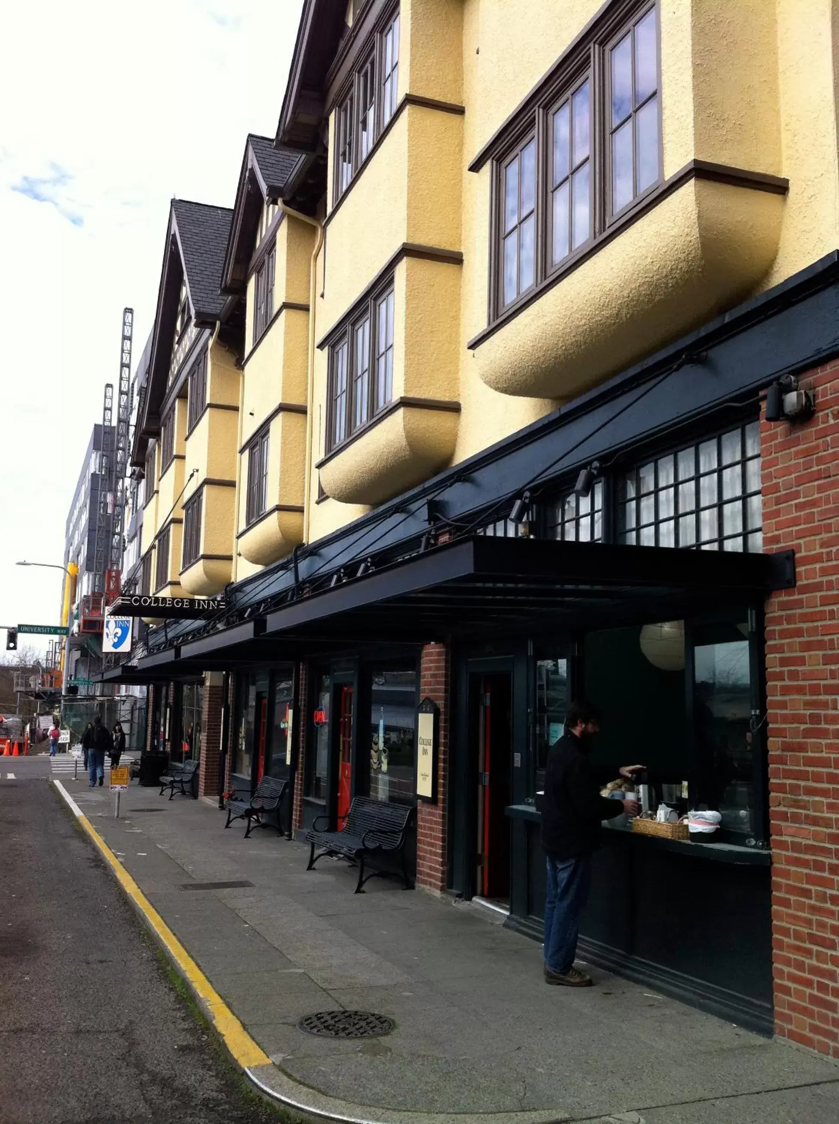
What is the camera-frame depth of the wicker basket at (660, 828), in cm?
682.8
